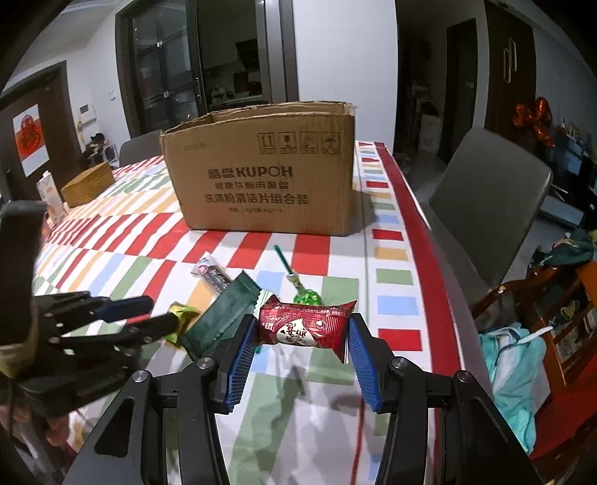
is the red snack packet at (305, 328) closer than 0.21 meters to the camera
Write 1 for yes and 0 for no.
1

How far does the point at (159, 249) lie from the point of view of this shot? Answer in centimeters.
Roughly 29.2 centimeters.

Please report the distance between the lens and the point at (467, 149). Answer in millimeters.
Roughly 531 millimeters.

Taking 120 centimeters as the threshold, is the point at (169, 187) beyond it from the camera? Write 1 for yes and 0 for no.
0

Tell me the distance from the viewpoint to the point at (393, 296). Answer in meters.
Roughly 0.215 meters.

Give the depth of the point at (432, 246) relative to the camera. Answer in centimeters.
Roughly 26.3 centimeters.

